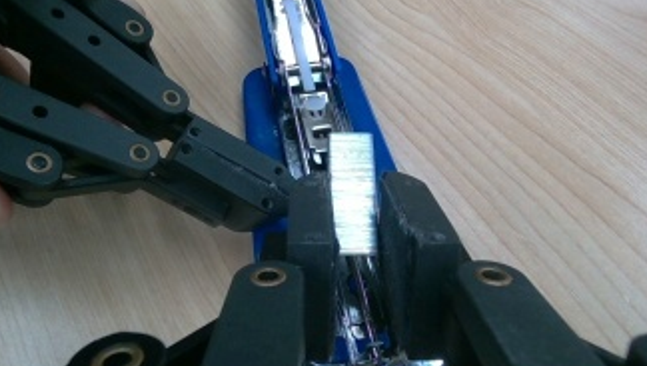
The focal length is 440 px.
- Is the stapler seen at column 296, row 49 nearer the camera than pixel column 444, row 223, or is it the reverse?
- Pixel column 444, row 223.
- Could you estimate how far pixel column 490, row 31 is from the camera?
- I'd estimate 21.2 cm.
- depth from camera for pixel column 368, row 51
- 20.4 cm, roughly.
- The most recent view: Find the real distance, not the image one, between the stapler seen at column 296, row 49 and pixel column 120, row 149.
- I get 7.7 cm.
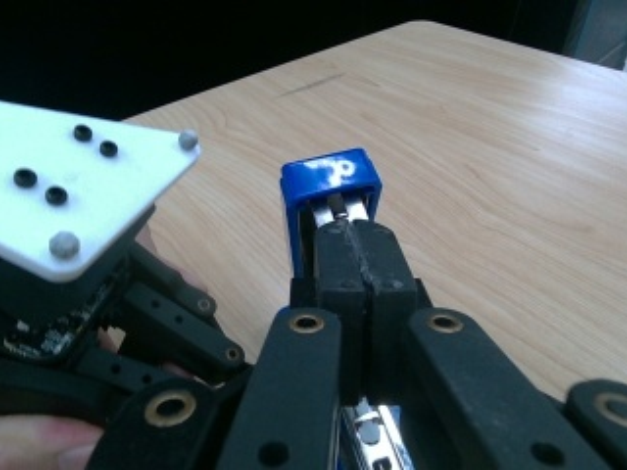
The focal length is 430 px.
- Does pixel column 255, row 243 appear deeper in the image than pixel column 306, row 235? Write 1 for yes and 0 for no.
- 1
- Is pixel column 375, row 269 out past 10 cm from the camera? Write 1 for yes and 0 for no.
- 0
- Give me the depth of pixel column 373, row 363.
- Around 7.8 cm.
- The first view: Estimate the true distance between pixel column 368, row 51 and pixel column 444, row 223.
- roughly 14.5 cm
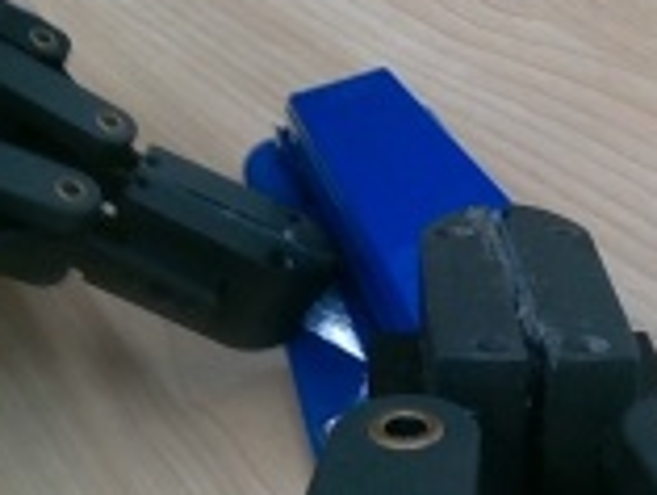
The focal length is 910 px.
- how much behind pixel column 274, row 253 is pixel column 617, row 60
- Approximately 7.7 cm.
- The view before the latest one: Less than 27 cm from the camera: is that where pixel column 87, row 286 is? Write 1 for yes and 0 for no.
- 1
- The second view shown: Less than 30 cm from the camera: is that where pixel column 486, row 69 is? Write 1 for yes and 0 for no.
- 0
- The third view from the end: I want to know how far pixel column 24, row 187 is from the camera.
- 9.6 cm.
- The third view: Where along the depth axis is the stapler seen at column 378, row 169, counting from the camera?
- 17.0 cm from the camera.
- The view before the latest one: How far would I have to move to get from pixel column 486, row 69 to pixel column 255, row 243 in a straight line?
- My estimate is 33.4 cm.
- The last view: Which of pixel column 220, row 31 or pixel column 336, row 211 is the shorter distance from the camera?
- Pixel column 336, row 211, I think.
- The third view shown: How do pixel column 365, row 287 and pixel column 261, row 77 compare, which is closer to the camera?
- Pretty sure it's pixel column 365, row 287.
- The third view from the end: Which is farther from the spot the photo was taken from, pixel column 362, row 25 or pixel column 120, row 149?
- That would be pixel column 362, row 25.
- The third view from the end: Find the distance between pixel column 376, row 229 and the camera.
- It's about 9.6 cm away.
